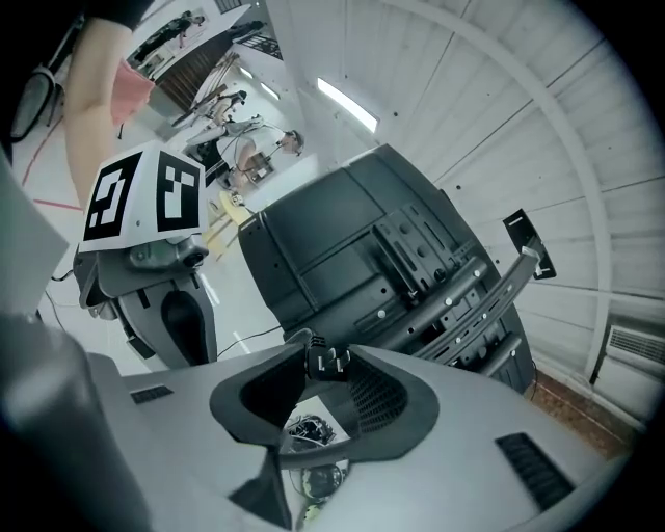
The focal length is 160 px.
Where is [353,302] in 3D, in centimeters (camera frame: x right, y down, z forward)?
(6.3, 9.4, 38.6)

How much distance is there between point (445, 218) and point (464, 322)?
0.331 meters

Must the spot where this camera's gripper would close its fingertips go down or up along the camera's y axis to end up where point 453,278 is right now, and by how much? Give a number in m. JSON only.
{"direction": "up", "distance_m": 0.025}

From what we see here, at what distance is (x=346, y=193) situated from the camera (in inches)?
19.45

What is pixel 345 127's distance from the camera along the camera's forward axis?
232.6 cm

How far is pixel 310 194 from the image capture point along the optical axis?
514 mm

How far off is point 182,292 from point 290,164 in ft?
15.287

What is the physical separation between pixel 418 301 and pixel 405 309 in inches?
1.49

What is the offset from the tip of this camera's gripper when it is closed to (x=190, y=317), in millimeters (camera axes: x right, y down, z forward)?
(-122, -4, 10)

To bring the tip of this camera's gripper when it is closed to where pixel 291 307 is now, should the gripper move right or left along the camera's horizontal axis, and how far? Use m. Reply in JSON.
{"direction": "left", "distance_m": 0.093}

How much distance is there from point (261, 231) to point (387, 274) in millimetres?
398

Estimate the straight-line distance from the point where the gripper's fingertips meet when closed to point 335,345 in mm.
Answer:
299

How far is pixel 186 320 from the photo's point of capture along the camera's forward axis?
11.3cm

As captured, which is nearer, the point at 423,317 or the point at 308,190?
the point at 423,317

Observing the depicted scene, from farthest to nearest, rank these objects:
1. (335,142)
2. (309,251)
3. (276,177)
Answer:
1. (276,177)
2. (335,142)
3. (309,251)

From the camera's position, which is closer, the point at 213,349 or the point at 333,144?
the point at 213,349

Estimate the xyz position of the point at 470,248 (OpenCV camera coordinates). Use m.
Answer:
(0.417, -0.049, 0.373)

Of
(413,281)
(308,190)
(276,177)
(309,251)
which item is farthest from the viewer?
(276,177)

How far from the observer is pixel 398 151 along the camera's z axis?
1.941 meters

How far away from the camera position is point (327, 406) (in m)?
0.328

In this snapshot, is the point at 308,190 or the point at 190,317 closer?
the point at 190,317

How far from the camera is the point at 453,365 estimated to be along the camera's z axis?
282 millimetres

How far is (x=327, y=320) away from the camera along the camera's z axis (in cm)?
38.7

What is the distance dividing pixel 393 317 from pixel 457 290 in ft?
0.525

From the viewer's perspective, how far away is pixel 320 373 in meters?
0.091

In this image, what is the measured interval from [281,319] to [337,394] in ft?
0.803

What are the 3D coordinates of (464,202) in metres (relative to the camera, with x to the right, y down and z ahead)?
(1.634, -0.760, 1.474)
